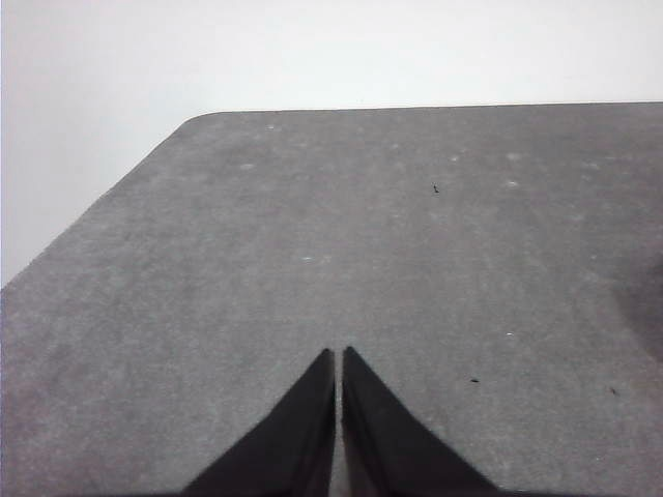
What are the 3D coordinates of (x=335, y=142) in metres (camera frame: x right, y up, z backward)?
(-0.005, 0.134, -0.589)

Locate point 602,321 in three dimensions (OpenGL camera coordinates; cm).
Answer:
(16.7, -4.6, -30.0)

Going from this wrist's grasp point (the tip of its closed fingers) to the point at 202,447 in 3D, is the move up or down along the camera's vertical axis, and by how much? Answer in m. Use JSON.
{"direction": "down", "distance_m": 0.069}

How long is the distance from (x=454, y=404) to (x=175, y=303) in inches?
7.82

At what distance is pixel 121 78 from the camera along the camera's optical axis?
2.268ft

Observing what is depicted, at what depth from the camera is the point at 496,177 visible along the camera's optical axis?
0.481 meters

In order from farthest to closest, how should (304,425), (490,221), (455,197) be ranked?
(455,197) → (490,221) → (304,425)

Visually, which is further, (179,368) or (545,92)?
(545,92)

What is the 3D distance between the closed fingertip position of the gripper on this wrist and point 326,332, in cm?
17.9

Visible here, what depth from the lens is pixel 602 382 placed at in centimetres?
25.9

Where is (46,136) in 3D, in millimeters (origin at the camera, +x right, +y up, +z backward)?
(-459, 177, -741)

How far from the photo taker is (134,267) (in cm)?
37.1

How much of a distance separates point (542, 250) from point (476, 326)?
0.111m

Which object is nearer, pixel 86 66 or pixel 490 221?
pixel 490 221

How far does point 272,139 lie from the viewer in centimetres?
61.3

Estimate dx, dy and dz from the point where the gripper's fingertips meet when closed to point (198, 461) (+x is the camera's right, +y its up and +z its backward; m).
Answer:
(-0.069, -0.073, -0.106)

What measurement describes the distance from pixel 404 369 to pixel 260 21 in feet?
1.803

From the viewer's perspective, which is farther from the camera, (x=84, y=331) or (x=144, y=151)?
(x=144, y=151)

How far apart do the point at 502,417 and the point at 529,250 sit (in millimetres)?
167

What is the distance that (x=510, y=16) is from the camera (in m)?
0.619

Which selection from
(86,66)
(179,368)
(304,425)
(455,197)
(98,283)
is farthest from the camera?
(86,66)

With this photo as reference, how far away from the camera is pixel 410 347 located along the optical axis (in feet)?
0.942

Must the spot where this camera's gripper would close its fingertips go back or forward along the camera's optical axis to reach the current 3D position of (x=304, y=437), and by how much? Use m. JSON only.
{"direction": "back", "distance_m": 0.043}

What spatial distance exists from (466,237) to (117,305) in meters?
0.272

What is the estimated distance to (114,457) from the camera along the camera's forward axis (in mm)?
233

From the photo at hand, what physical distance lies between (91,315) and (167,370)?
0.086 metres

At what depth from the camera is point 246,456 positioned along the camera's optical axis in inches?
2.96
